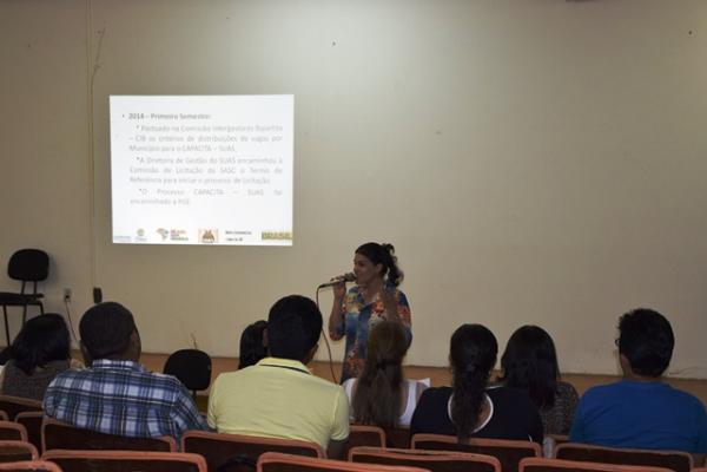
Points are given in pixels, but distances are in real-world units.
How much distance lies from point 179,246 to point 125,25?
200 cm

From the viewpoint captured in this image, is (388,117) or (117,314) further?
(388,117)

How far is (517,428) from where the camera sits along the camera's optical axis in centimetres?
214

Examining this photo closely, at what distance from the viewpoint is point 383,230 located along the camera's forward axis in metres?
5.77

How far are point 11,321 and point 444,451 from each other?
5.61 m

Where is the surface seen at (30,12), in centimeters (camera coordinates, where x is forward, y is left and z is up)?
(603, 293, 202)

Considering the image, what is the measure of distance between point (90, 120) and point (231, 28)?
1544 mm

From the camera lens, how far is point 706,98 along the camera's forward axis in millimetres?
5348

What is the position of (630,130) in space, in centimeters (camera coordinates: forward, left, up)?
(544, -227, 86)

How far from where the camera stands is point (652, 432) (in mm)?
2162

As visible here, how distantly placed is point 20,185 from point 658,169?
222 inches

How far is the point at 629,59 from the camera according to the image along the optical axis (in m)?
5.39

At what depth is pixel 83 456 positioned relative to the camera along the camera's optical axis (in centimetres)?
172

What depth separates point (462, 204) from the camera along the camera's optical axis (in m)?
5.68

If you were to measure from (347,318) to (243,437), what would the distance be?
1.90 m

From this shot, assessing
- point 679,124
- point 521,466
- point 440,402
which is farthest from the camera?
point 679,124

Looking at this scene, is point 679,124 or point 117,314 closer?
point 117,314

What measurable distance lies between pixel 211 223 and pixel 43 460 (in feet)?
14.3

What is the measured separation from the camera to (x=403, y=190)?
18.8ft

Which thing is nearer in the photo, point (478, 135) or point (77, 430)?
point (77, 430)

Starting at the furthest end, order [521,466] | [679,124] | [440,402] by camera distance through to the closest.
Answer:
[679,124], [440,402], [521,466]

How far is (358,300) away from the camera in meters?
3.76

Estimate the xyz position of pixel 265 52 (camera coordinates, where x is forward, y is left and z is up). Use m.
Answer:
(5.74, 0.76, 1.58)
